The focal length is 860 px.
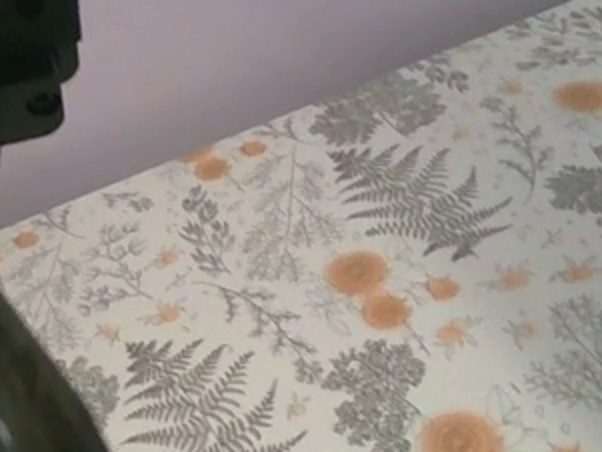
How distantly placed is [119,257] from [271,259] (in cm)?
12.1

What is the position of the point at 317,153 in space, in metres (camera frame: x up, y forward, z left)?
(0.059, 0.709, -0.009)

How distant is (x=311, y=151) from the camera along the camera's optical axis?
71.1 cm

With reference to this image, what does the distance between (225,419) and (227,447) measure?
20 mm

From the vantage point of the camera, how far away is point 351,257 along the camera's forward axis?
61.5 centimetres

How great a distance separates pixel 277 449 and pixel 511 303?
172 mm

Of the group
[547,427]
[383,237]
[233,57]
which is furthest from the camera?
[233,57]

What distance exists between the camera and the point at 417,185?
65.9cm

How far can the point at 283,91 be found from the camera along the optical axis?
2.586 ft

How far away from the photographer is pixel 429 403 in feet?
1.70

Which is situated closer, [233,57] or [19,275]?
[19,275]

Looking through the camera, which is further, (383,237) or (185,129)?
(185,129)

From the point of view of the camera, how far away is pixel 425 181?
661mm

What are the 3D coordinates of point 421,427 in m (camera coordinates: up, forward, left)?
(-0.112, 0.505, -0.063)

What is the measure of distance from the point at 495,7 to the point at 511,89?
13.5 centimetres

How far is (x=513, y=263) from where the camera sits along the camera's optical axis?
58.9cm

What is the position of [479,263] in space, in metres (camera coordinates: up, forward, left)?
(-0.024, 0.593, -0.110)

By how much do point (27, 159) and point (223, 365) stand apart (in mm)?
285

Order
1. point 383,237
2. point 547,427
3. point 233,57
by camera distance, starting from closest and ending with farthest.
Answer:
point 547,427
point 383,237
point 233,57

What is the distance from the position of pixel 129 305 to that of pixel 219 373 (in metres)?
0.10

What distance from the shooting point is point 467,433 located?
499 mm

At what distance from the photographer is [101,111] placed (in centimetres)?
72.3
